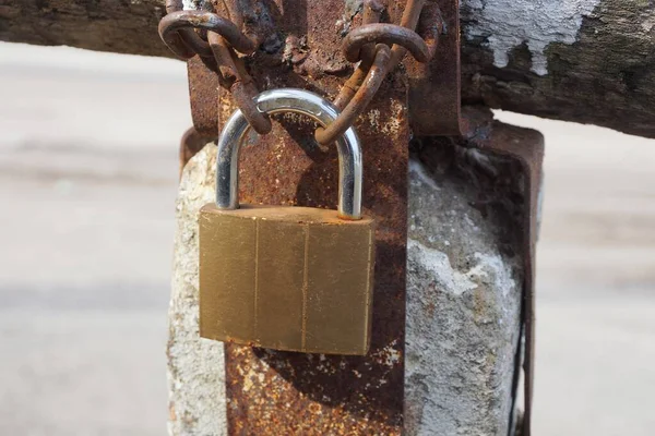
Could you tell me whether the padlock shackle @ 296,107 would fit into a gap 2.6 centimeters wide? No.
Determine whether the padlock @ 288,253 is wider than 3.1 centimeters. Yes.
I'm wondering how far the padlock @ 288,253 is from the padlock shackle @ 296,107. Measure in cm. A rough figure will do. They're about 5 centimeters apart.
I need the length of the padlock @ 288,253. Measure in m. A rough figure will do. Approximately 0.08 meters.
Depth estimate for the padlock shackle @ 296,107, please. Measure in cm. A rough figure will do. I'd say 38 centimeters.
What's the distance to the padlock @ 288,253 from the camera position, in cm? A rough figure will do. About 39 centimeters from the camera.
